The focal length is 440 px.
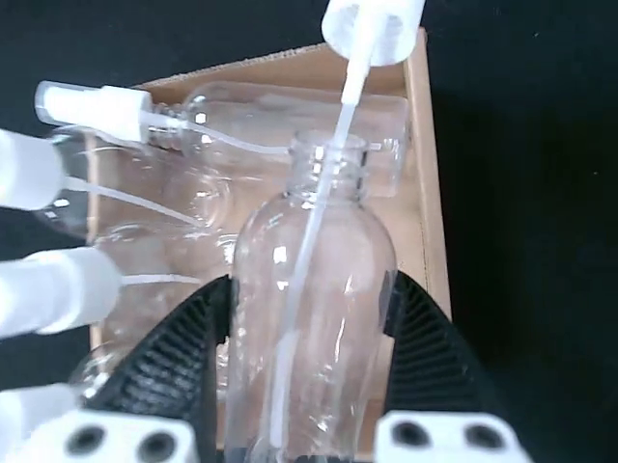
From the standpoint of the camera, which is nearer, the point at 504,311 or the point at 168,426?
the point at 168,426

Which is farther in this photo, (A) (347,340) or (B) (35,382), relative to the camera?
(B) (35,382)

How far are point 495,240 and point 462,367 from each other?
0.367 feet

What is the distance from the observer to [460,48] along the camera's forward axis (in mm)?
197

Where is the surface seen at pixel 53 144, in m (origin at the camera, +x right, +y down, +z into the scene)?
(-0.093, -0.031, 0.165)

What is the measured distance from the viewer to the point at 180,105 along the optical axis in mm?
201

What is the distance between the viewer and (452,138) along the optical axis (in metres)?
0.20

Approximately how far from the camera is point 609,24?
7.00 inches

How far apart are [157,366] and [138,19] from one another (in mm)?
226

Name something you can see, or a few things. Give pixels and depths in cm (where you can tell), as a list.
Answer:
- clear bottle (314,222)
- open box (425,193): 15.2 cm

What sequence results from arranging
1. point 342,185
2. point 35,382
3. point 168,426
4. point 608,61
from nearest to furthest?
point 168,426 < point 342,185 < point 608,61 < point 35,382

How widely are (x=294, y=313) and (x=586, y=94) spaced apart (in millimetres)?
155

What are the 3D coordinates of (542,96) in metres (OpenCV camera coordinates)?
(0.101, -0.055, 0.186)

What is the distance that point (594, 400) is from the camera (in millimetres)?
180

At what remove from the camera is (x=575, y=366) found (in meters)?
0.18

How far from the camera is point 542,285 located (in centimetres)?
18.6

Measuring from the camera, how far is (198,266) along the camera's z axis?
0.778 feet

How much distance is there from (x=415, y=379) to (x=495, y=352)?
0.12 metres
